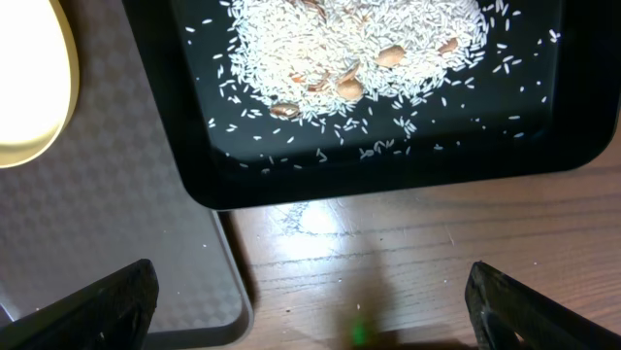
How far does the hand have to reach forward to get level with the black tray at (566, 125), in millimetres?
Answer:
132 millimetres.
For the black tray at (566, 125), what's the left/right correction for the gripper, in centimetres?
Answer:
17.2 centimetres right.
